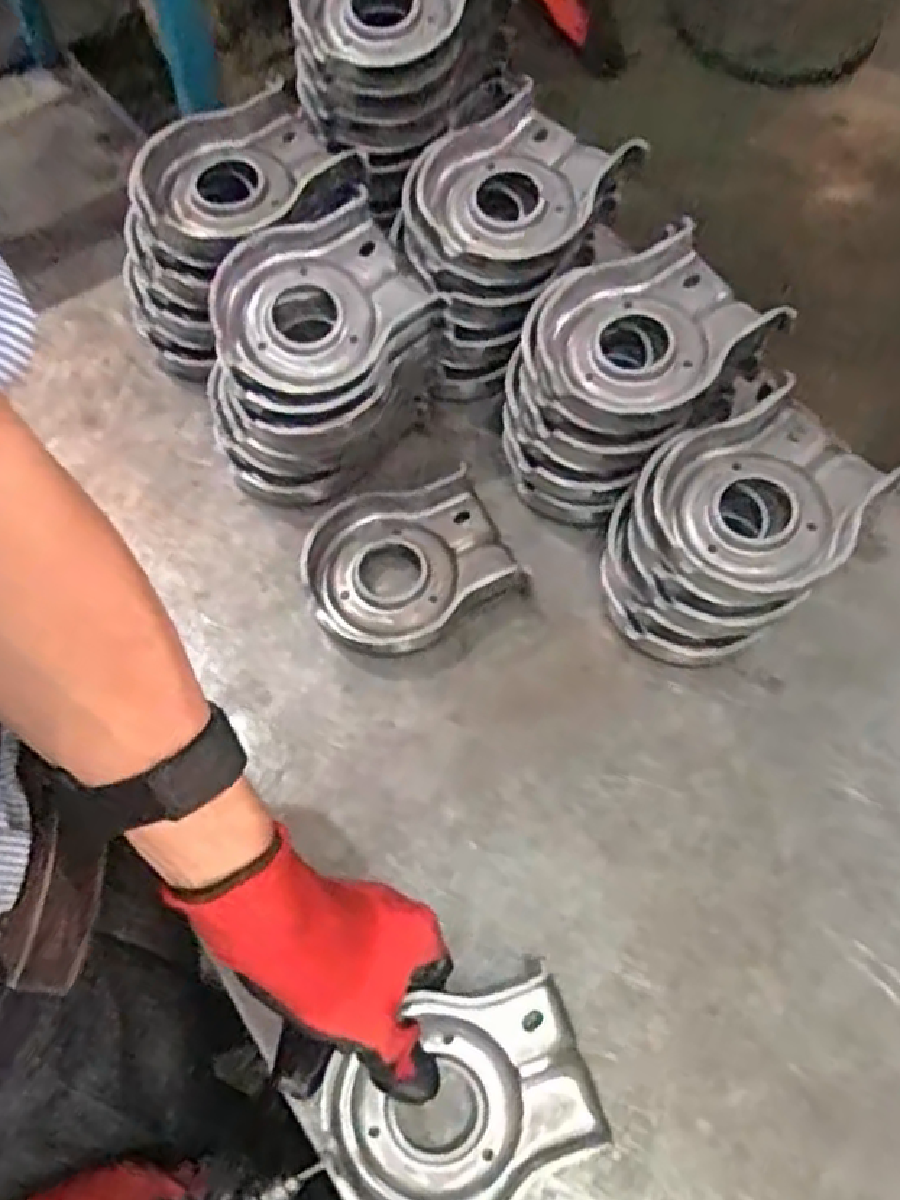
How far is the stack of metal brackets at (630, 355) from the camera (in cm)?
57.5
